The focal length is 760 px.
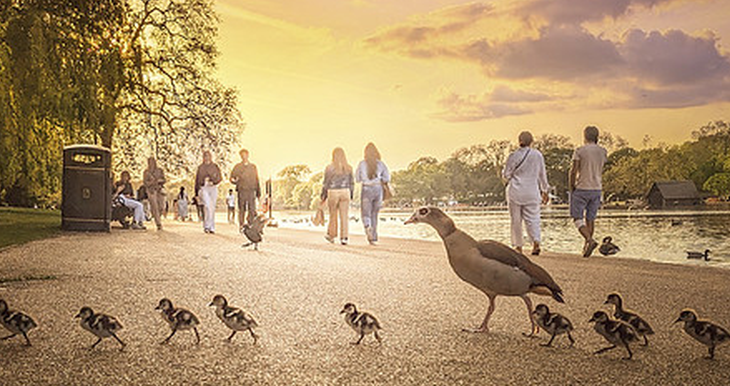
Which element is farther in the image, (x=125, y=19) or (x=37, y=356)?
(x=125, y=19)

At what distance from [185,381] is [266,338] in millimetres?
1895

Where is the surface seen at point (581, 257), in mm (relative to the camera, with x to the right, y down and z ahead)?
(5219, 1554, 18474)

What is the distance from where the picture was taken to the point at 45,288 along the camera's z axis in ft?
36.1

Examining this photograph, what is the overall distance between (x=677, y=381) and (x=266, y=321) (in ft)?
14.6

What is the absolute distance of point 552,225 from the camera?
4234 centimetres

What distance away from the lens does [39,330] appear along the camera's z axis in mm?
7812

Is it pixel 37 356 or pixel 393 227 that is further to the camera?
pixel 393 227

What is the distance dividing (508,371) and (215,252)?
13.0m

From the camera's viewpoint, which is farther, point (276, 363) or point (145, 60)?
point (145, 60)

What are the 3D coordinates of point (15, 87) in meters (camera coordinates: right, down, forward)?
(-10.14, -3.07, 21.70)

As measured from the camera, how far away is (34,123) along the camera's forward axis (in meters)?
22.7

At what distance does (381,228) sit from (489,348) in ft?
115

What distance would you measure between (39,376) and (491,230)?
3308 cm

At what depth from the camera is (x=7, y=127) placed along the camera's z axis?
868 inches

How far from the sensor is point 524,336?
25.1 feet

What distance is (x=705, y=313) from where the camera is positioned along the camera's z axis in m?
9.35

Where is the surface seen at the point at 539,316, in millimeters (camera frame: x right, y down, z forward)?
(1672, 1190, 7295)

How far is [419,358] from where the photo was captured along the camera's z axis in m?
6.53

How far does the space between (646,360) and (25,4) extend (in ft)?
72.3

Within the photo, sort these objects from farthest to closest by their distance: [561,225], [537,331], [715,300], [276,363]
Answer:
[561,225]
[715,300]
[537,331]
[276,363]

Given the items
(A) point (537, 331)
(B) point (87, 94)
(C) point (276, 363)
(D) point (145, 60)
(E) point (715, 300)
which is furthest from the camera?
(D) point (145, 60)

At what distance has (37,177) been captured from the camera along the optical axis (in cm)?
2506
